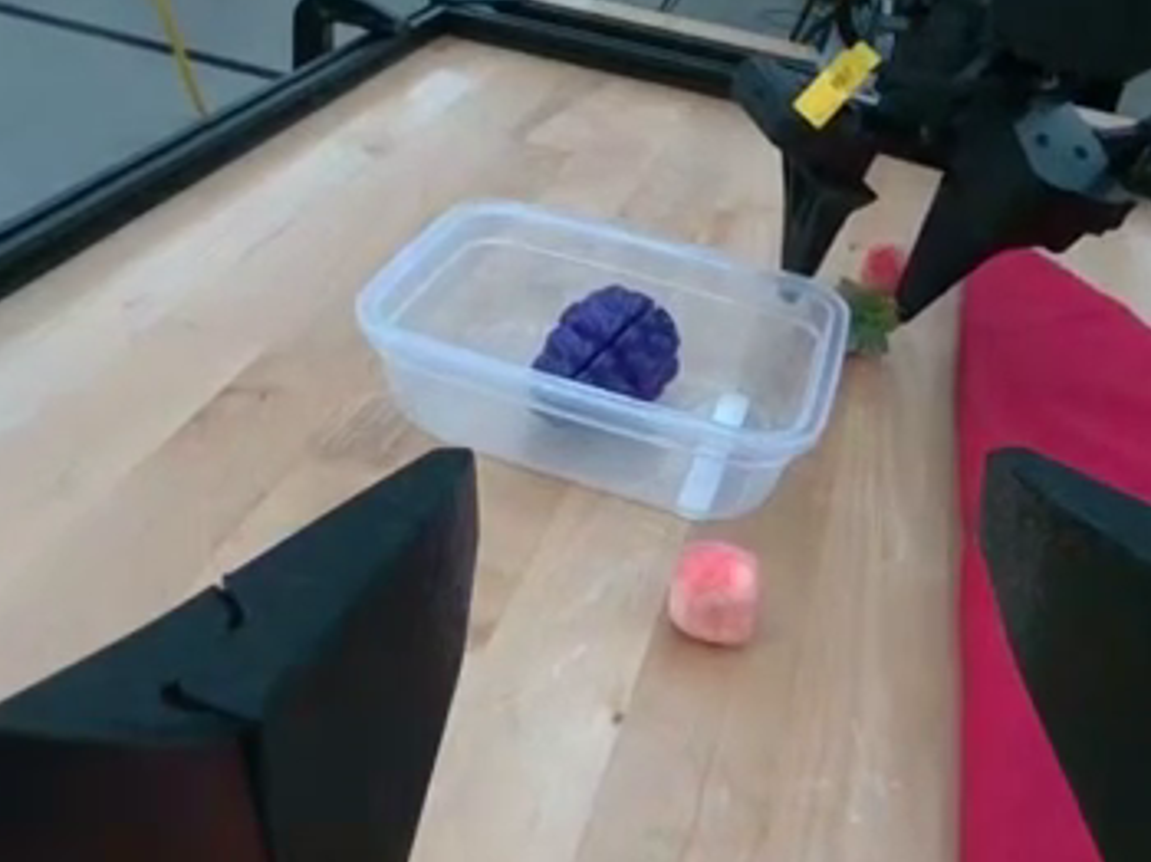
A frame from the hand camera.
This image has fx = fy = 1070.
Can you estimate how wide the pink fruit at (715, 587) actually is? 2.6 cm
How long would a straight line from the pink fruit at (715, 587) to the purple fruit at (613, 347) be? 10.7 cm
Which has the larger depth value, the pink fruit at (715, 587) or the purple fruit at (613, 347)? the purple fruit
